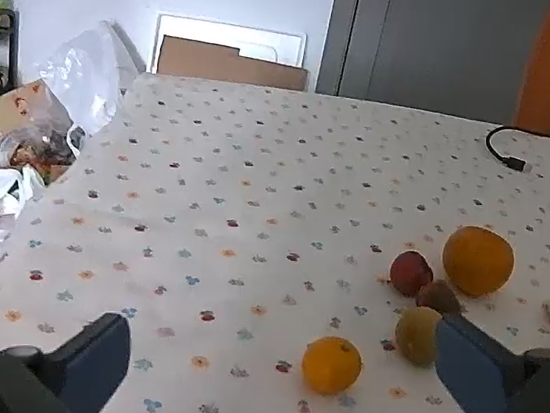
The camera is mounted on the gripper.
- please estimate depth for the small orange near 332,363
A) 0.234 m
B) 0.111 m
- A)
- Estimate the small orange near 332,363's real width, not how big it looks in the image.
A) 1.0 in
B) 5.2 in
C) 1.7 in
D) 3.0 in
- A)
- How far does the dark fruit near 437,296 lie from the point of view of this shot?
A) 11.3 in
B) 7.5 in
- A)
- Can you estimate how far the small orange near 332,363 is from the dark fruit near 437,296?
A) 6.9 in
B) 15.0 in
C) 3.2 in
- C)
